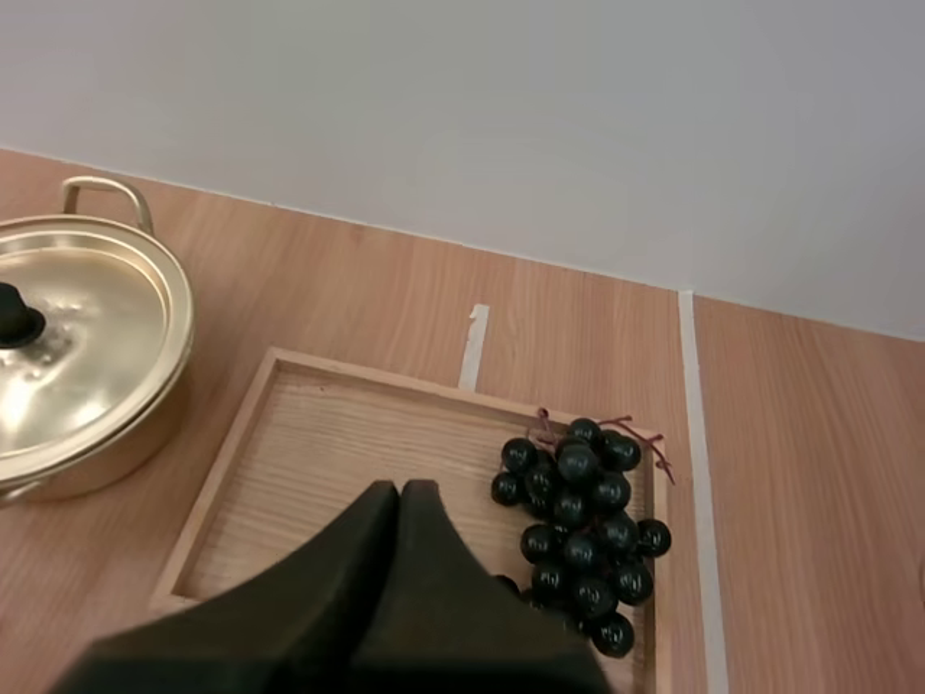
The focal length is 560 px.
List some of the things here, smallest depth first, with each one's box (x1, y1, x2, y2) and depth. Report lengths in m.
1. black grape bunch: [491, 418, 672, 658], 0.281 m
2. gold metal pot: [0, 176, 194, 506], 0.298 m
3. wooden tray: [152, 348, 671, 694], 0.346 m

